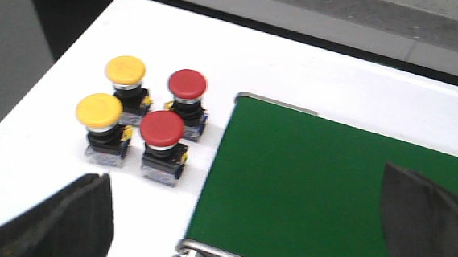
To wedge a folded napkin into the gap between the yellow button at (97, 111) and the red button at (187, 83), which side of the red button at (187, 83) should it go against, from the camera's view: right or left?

left

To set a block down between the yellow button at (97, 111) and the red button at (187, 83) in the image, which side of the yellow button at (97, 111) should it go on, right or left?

right

